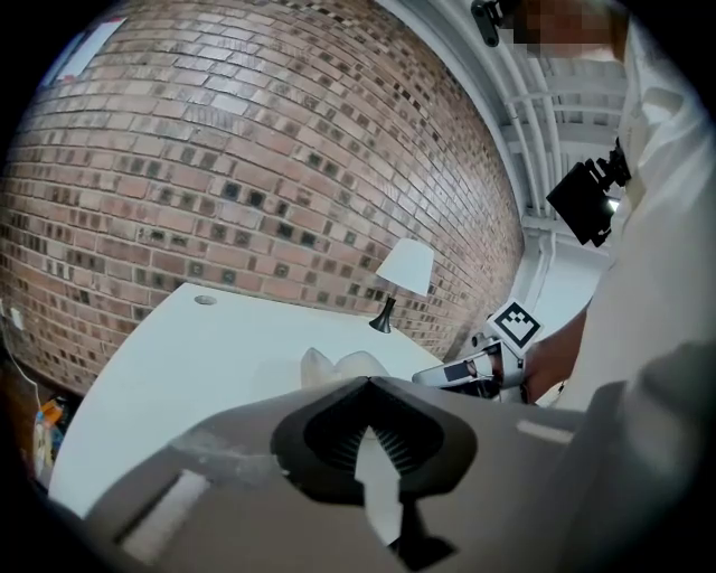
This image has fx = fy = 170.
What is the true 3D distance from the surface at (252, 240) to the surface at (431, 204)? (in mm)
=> 772 millimetres
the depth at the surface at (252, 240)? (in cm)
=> 43.3 centimetres
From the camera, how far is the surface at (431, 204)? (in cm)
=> 73.6 centimetres
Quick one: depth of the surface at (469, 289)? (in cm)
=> 121.4 centimetres
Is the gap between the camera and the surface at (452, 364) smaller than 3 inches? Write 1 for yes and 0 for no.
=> 0
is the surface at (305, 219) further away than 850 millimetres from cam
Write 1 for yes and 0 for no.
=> 0
